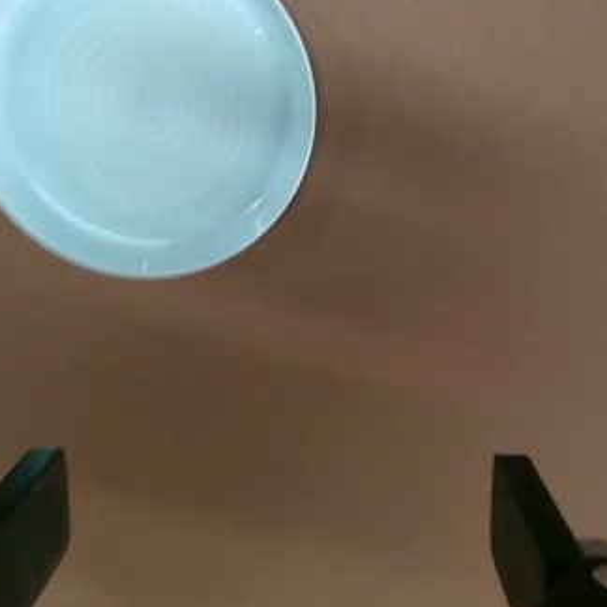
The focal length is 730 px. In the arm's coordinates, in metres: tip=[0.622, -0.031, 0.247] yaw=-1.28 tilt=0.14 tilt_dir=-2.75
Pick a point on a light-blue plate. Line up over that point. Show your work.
Light-blue plate: at (135, 88)
Where the gripper would land: (304, 202)
Gap right in the image: about -0.089 m
Gap up in the image: about 0.065 m
Image right, in the arm's axes = (cos(yaw), sin(yaw)) = (cos(-1.28), sin(-1.28)) = (0.287, -0.958)
Image up, in the arm's axes = (-sin(yaw), cos(yaw)) = (0.958, 0.287)
Move = gap right * image right + gap up * image up = -0.089 * (0.287, -0.958) + 0.065 * (0.958, 0.287) = (0.037, 0.104) m
New position = tip + move = (0.622, -0.031) + (0.037, 0.104) = (0.659, 0.073) m
Distance to move = sqrt(0.037^2 + 0.104^2) = 0.110 m
Lined up already (within 0.02 m)? 0.110 >= 0.02, so no
